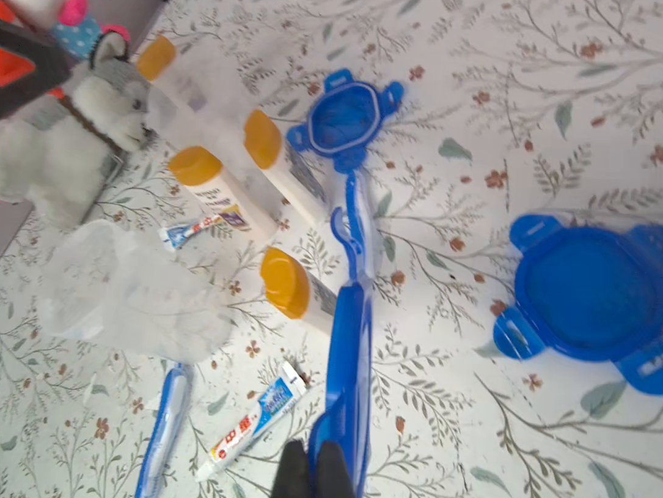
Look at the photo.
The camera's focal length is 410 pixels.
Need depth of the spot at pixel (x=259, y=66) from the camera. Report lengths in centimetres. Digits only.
52.1
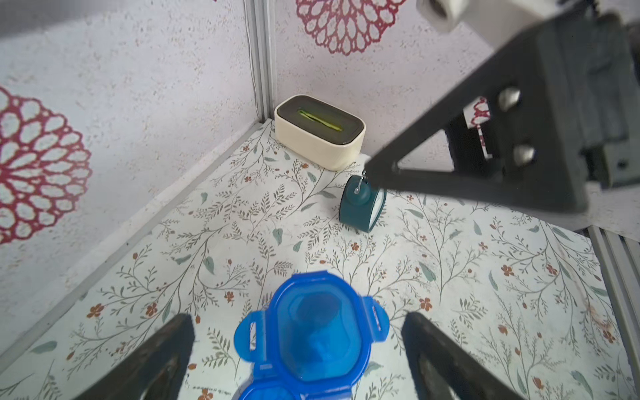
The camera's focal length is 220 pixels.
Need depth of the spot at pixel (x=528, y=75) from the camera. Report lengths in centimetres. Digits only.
7.7
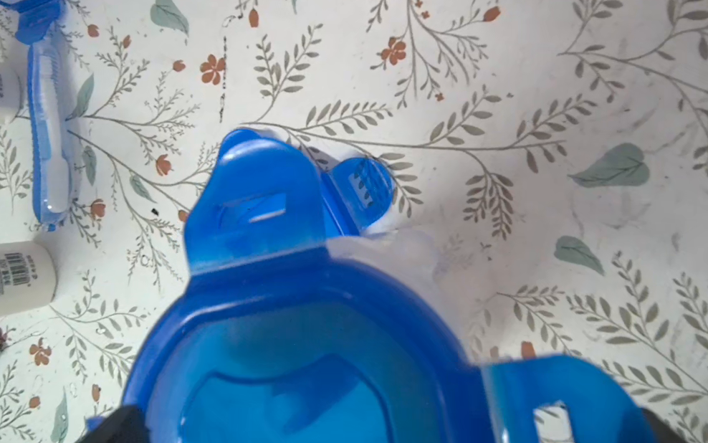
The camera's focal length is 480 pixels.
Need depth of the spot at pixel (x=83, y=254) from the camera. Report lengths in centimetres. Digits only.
31.4
